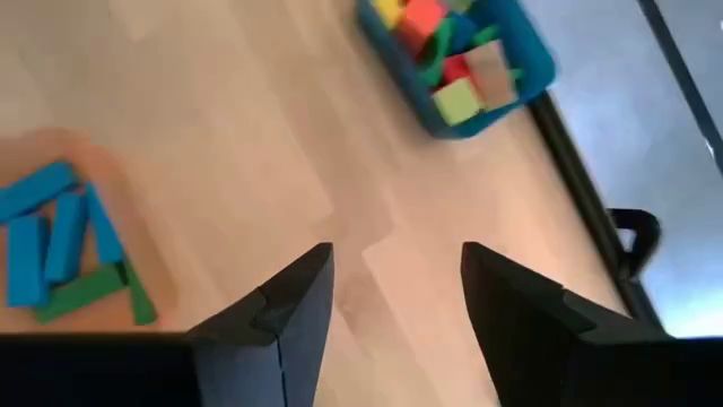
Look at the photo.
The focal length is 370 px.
Operator: Whether the teal bin near (x=459, y=57) is to the gripper's right. Return a boolean.
Robot: true
Operator: What depth does the camera see the teal bin near (x=459, y=57) at?
Robot: 14.1 in
Operator: by how far is the teal bin near (x=459, y=57) above or below the gripper axis in the wrist cam image
Robot: up: 2.5 in
